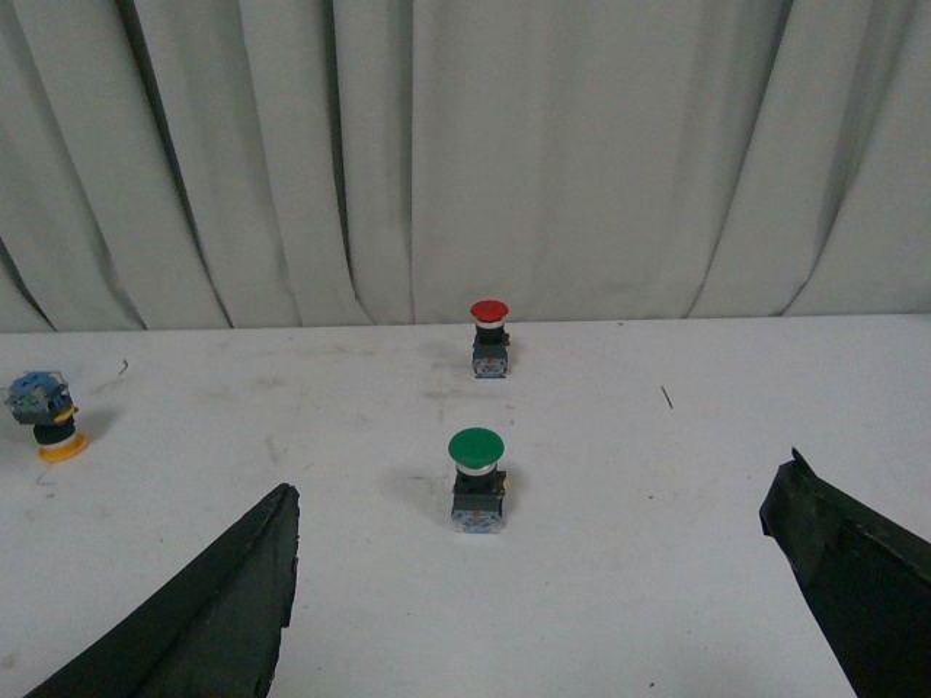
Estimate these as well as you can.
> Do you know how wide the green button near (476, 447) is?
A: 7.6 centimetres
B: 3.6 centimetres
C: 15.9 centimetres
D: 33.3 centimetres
B
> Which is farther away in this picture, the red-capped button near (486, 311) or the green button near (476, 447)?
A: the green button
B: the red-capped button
B
